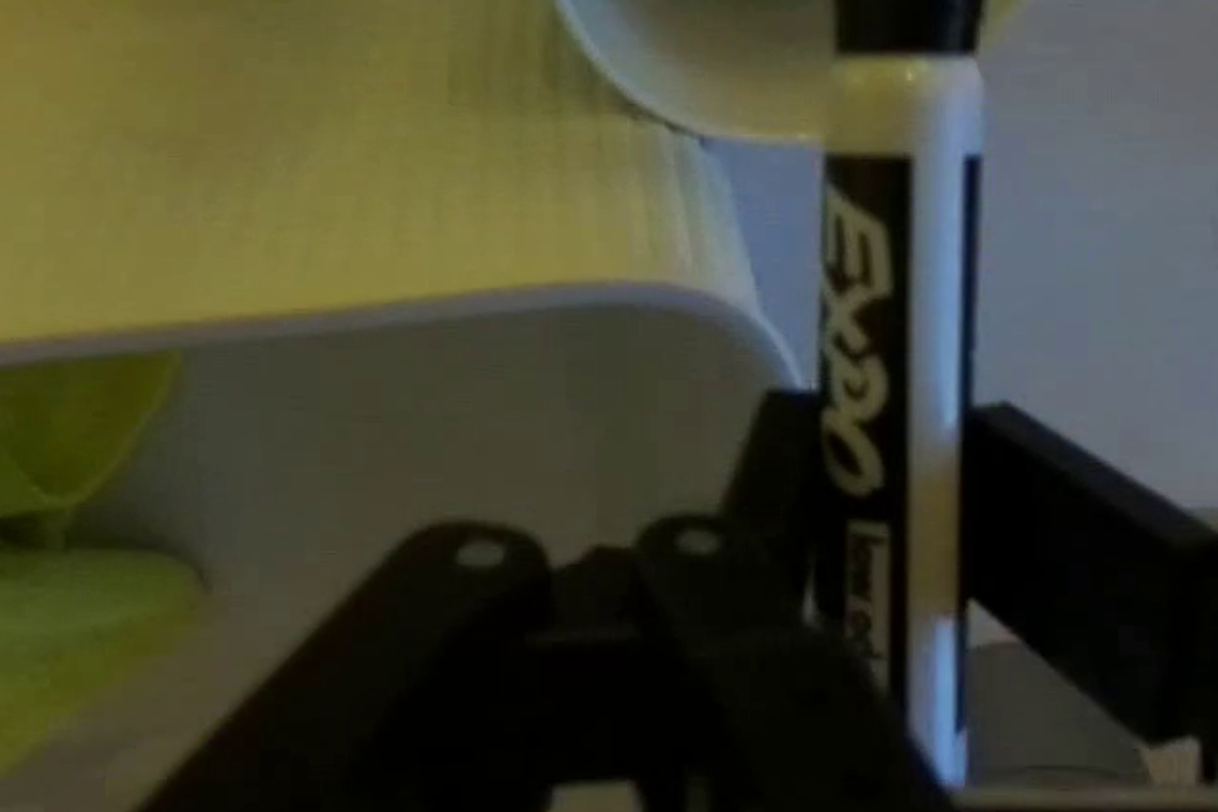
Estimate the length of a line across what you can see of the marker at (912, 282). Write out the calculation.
Actual span ~ 1.5 cm
Edge pixels: (823, 279), (972, 284)
Span in pixels = sqrt((972 - 823)**2 + (284 - 279)**2) = 149 px
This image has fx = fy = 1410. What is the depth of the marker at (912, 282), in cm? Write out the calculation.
Distance = focal length * actual span / span in pixels = 1410 * 1.5 / 149 = 14.2 cm
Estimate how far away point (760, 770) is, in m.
0.09
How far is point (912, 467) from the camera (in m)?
0.15
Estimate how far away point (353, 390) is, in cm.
40.7
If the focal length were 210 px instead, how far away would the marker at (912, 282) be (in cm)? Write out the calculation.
Distance = focal length * actual span / span in pixels = 210 * 1.5 / 149 = 2.1 cm
